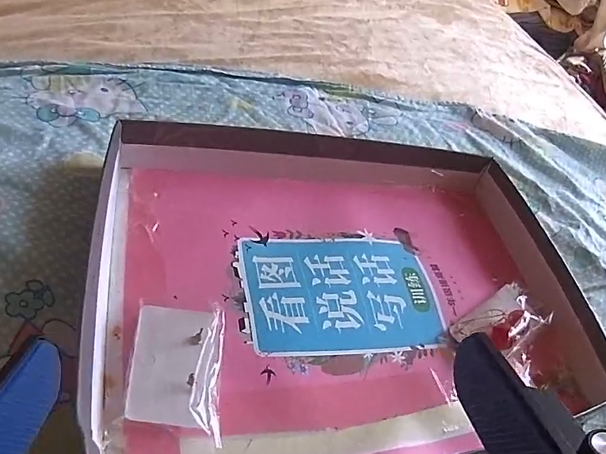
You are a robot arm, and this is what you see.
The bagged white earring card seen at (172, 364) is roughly 41 millimeters across.
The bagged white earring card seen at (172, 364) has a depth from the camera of 215 millimeters.
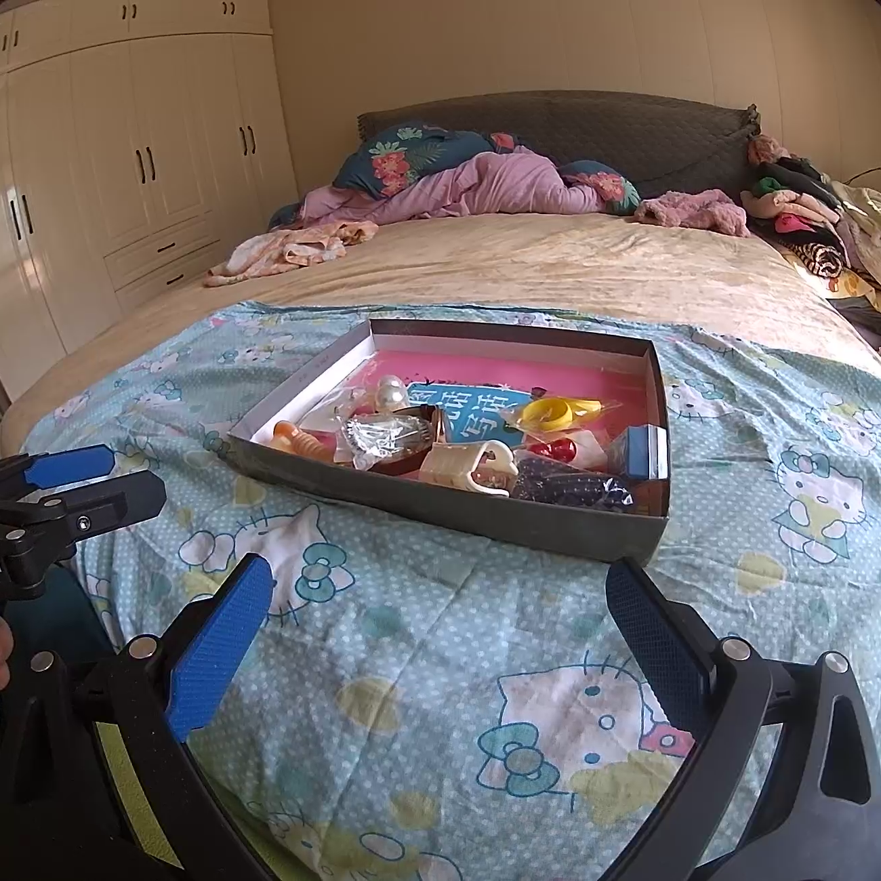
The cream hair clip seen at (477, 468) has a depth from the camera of 232 millimeters.
